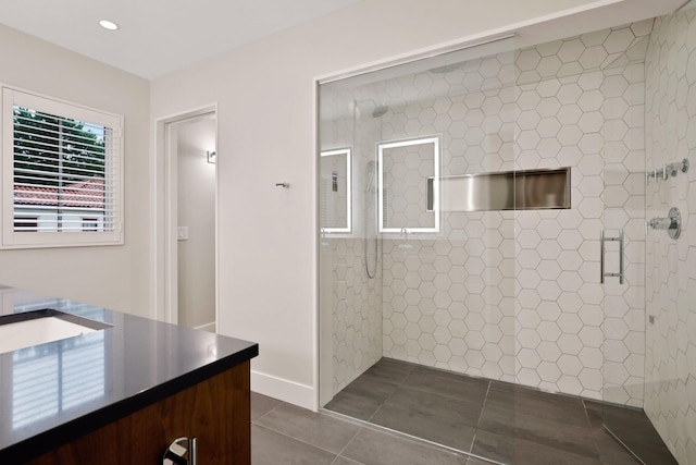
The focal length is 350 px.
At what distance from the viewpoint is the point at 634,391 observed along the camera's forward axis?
2.04 meters

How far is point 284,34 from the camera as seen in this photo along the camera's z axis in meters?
2.42

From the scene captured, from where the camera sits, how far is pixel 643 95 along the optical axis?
2.08 m

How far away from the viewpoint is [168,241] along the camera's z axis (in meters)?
3.28

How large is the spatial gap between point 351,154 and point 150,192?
2.06m

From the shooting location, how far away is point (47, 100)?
8.46 ft

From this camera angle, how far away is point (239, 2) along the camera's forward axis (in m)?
2.12

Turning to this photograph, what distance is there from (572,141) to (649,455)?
1.88 metres

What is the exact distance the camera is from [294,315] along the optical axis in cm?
238

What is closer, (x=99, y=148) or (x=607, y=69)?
(x=607, y=69)

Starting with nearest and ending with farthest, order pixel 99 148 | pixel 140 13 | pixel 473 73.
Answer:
pixel 473 73 < pixel 140 13 < pixel 99 148

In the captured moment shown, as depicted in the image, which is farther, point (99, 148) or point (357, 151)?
point (99, 148)

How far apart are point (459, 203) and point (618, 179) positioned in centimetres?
104

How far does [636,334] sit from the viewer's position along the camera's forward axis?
2.08 meters

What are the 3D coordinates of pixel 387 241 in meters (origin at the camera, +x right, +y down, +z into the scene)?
(0.25, 0.06, 2.23)

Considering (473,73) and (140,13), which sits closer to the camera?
(473,73)

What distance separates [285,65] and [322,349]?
192 centimetres

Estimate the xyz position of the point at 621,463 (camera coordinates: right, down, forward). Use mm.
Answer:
(1370, 1155, 1770)

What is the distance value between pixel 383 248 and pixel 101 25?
241 centimetres

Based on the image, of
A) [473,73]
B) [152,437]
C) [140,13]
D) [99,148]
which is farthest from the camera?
[99,148]

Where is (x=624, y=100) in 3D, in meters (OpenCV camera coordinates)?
(1.76, -0.84, 2.25)

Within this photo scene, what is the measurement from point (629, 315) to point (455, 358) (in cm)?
106

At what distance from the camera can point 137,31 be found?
7.99ft
